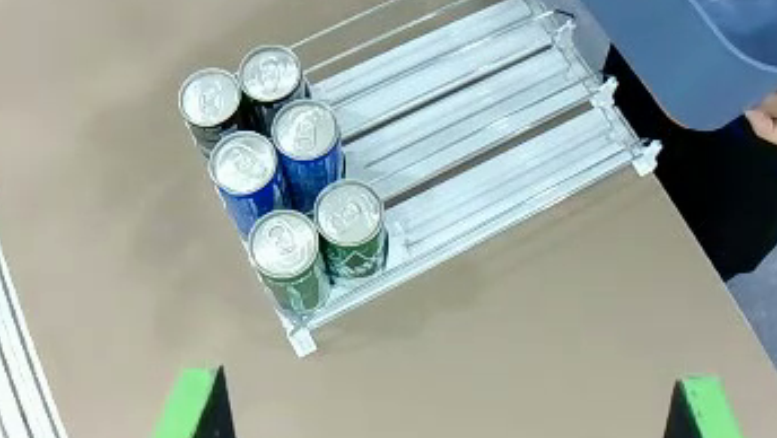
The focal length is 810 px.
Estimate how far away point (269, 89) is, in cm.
64.3
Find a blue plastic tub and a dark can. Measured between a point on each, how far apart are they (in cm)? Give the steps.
Blue plastic tub: pixel (710, 46), depth ~ 42.6 cm
Dark can: pixel (283, 238), depth ~ 57.8 cm
Offset across the image ~ 28.5 cm
Depth offset = 57.8 - 42.6 = 15.2 cm
Distance = sqrt(offset across the image**2 + depth offset**2) = sqrt(28.5**2 + 15.2**2) = 32.3 cm
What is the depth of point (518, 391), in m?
0.681
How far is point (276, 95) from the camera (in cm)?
64.1
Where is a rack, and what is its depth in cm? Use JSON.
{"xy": [477, 123], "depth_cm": 77.2}
